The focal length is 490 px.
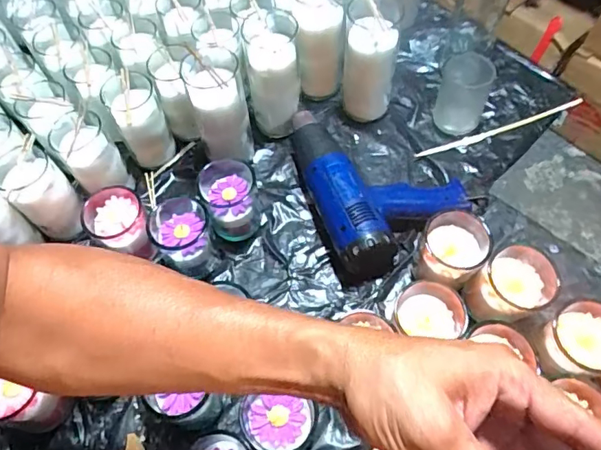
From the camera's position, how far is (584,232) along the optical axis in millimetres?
1444

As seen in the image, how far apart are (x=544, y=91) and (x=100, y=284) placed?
0.714m

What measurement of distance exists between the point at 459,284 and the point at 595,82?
1177mm

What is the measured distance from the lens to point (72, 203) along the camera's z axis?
2.007 ft

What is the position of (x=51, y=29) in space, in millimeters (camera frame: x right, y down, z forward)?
(-354, -279, 678)

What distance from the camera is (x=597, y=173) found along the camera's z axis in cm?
151.8

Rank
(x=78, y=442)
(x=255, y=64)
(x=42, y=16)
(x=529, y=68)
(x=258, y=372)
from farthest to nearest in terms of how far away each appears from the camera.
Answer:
(x=529, y=68), (x=42, y=16), (x=255, y=64), (x=78, y=442), (x=258, y=372)

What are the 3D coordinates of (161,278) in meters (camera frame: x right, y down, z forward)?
(-0.090, 0.035, 0.317)

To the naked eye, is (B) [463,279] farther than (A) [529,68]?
No

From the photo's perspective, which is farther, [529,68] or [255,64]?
[529,68]

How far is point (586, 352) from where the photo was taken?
1.645 feet

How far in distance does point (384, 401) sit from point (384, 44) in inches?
19.62

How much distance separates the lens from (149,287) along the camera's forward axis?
1.019 ft

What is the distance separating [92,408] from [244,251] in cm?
25.0

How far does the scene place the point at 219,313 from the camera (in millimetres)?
300

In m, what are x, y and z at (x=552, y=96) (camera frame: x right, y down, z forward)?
(0.379, -0.194, 0.751)

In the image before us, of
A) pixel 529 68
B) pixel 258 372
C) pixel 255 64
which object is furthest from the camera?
pixel 529 68

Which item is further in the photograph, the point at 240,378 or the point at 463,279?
the point at 463,279

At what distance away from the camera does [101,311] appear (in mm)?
297

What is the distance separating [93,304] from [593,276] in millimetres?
558

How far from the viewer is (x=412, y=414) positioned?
241mm

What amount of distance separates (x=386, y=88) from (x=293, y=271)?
0.292m

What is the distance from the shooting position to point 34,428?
0.534 metres
